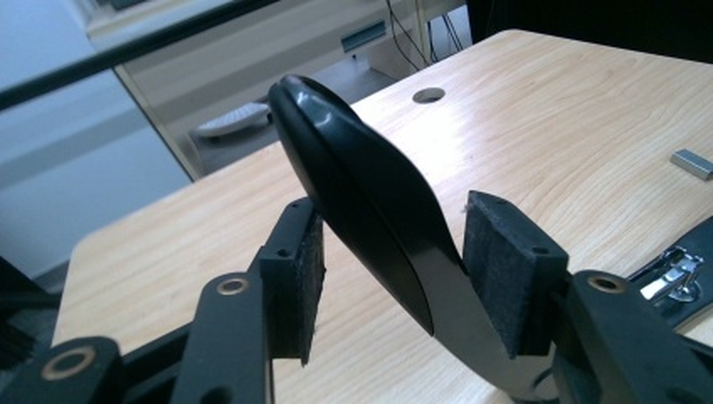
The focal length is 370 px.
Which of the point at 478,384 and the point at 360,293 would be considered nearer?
the point at 478,384

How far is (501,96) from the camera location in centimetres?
50.6

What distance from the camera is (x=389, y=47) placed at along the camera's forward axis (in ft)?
5.51

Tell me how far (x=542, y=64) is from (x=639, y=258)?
363 mm

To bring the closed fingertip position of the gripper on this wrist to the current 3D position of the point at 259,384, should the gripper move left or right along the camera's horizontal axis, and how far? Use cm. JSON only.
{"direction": "left", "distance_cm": 2.2}

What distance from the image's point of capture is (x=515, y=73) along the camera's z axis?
1.782 ft

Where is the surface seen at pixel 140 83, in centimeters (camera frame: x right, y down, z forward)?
(-74.5, -40.6, 124.5)

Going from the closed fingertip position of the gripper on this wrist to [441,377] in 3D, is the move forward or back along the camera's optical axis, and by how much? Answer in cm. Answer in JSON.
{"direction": "forward", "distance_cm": 14.3}

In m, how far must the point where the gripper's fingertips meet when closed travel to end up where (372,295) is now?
0.22

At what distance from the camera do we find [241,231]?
432 millimetres

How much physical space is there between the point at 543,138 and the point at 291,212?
0.41 metres

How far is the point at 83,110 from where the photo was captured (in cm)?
116.5

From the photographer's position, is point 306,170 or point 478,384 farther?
point 478,384

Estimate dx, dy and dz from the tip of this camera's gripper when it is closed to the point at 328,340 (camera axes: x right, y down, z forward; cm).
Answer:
(-3.3, 10.7, 18.6)

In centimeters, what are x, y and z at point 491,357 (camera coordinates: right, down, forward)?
(5.3, 6.1, 14.2)

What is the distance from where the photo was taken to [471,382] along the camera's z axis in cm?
24.9

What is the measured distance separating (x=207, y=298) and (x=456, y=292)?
63 mm

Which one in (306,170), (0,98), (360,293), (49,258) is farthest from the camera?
(49,258)

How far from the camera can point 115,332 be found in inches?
14.36

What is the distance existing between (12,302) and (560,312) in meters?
1.54

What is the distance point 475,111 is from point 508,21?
44.05 inches

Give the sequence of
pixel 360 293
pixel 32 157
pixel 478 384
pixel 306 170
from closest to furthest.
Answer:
pixel 306 170 < pixel 478 384 < pixel 360 293 < pixel 32 157

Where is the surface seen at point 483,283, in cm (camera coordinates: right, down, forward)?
(3.3, 2.1, 9.4)

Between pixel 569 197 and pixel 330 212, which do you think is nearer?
pixel 330 212

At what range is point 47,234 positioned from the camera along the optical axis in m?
1.31

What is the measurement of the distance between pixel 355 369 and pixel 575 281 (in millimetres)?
242

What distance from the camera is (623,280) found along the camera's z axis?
0.219ft
